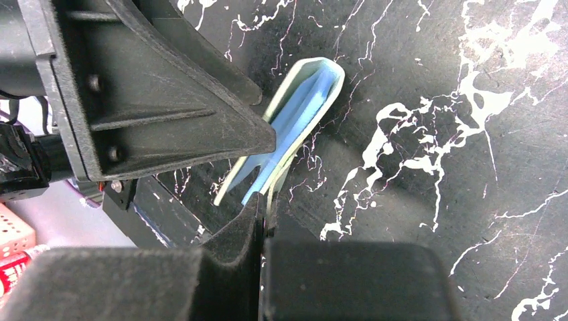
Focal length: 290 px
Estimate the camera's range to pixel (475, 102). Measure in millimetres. 169mm
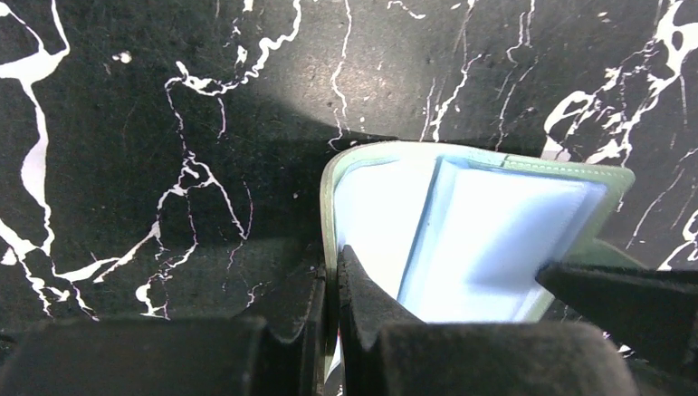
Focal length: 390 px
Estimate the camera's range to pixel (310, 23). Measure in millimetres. 116mm
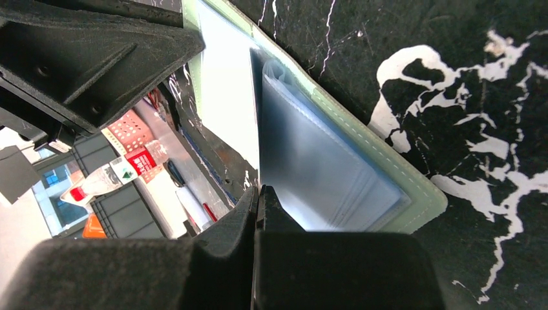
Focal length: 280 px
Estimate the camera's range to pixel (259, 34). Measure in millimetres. 120mm
